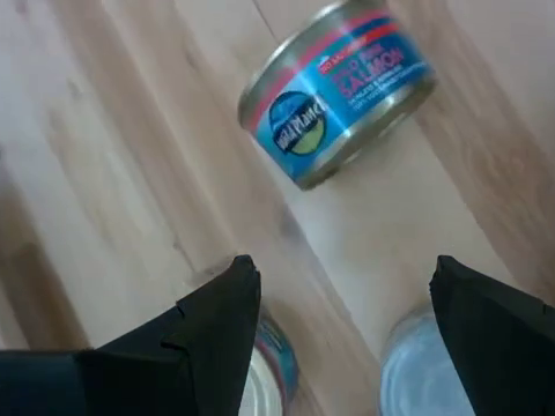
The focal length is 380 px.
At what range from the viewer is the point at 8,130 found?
0.293 metres

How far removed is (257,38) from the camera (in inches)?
9.14

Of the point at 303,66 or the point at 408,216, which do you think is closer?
the point at 303,66

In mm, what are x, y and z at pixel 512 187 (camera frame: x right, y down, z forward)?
(125, -11, 188)

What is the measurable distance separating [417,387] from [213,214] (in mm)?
152

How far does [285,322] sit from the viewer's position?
0.227 m

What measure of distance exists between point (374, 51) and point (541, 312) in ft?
0.343

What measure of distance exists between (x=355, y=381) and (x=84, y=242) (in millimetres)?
204

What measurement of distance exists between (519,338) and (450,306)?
26 millimetres

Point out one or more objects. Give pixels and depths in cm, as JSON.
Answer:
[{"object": "blue-labelled salmon tin", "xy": [335, 93], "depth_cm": 13.5}]

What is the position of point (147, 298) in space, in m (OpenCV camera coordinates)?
(-0.086, 0.061, 0.257)

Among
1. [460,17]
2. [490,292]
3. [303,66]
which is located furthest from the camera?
[460,17]

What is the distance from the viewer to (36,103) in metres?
0.285

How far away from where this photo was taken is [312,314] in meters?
0.222

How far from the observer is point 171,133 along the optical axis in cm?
25.1

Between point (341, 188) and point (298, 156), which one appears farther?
point (341, 188)

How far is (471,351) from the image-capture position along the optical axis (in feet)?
0.261

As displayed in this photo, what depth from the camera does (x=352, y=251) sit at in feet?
0.704
